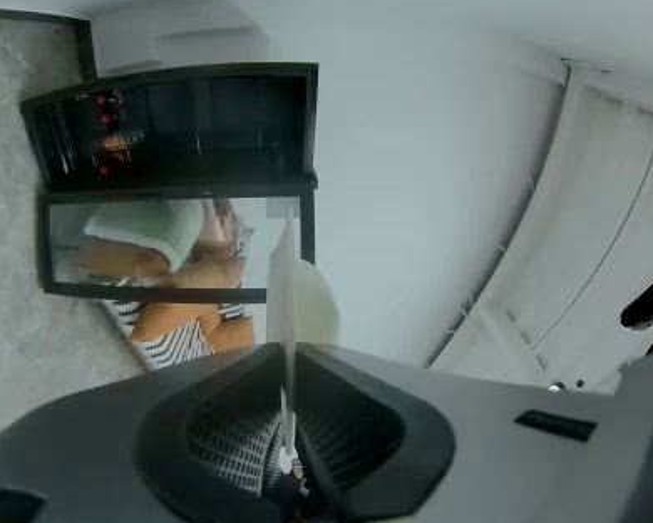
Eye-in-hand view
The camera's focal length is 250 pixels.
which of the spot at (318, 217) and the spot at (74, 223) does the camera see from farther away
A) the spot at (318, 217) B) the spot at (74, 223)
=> A
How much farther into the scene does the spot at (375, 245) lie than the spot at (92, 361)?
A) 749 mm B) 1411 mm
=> A
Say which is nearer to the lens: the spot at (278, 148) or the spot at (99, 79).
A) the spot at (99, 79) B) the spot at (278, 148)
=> A
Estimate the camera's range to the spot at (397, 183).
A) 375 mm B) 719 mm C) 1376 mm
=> C
